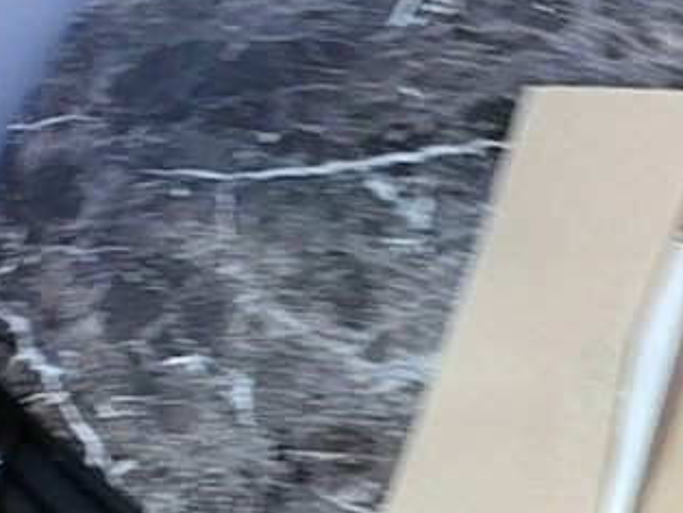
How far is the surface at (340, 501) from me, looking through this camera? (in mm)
309mm.

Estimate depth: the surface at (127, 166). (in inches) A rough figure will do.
20in.

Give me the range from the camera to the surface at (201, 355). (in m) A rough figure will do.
0.39m.

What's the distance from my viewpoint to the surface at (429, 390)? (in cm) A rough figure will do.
31cm.

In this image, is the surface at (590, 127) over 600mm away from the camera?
Nope.

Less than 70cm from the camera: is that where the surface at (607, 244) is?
Yep.

